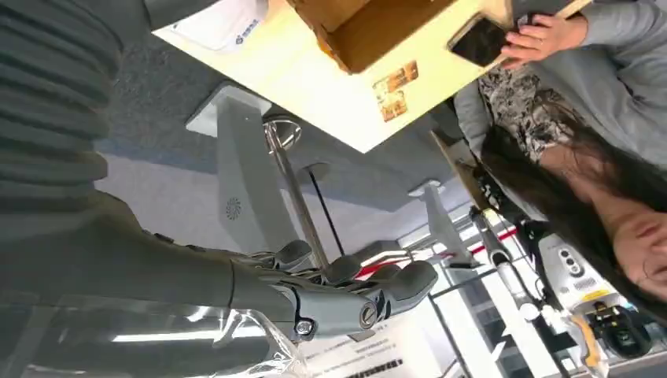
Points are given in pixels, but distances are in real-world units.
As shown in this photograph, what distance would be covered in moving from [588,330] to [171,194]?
2290 millimetres

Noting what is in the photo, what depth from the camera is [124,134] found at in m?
1.516

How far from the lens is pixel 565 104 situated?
71.8 centimetres

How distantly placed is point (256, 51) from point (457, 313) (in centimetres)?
533.8

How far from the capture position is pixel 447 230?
136.26 inches

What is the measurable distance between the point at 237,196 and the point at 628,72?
1.196 m

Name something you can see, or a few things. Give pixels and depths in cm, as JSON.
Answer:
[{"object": "post", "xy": [236, 190], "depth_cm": 134.5}, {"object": "card", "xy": [392, 105], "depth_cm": 68.3}]

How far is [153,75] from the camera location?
1336mm

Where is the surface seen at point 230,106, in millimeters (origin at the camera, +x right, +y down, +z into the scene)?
(-467, -380, 1523)

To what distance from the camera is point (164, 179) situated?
1896mm

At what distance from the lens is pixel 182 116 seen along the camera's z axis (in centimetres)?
156.0

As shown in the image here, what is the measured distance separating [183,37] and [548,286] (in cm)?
189.0

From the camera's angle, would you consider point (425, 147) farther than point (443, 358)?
No

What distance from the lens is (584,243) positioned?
68.2 cm

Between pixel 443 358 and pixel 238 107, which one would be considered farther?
pixel 443 358

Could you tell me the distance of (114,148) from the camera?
156.2 cm

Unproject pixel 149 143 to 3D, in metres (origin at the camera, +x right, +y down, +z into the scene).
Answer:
(-0.885, -0.230, 1.624)

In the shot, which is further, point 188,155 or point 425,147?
point 425,147
